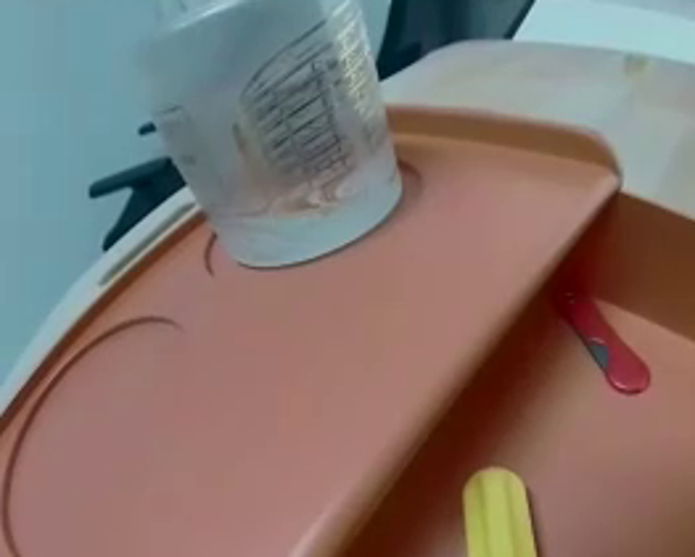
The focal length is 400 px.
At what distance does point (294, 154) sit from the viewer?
11.4 cm

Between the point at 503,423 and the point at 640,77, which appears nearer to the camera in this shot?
the point at 503,423

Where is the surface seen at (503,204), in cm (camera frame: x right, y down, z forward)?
(4.7, -2.6, 12.6)

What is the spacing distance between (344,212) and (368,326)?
0.039 metres

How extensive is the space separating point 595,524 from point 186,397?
0.129m

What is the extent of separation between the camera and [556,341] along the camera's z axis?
0.151 metres

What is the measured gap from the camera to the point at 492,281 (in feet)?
0.332

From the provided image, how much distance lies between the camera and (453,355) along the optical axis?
8.7 centimetres

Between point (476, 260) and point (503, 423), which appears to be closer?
point (476, 260)

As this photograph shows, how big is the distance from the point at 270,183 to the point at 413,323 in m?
0.055

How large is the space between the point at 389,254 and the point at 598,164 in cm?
8.3

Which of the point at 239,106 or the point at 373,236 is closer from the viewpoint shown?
the point at 239,106

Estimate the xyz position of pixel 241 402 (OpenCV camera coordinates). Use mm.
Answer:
(-26, 28, 97)

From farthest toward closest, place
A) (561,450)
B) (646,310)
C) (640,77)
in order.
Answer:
(640,77) > (646,310) > (561,450)

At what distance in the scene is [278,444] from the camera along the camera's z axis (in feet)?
0.277

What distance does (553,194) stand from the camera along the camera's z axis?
124 mm

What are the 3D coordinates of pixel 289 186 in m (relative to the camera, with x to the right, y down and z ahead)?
(-0.016, -0.025, 0.119)

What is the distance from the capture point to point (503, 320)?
91 mm

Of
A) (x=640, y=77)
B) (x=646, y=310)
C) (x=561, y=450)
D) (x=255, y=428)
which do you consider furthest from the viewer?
(x=640, y=77)

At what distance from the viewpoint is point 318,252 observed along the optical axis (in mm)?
129

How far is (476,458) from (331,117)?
0.114 metres

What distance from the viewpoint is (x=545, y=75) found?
49.6 cm

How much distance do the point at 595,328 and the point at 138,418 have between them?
165mm
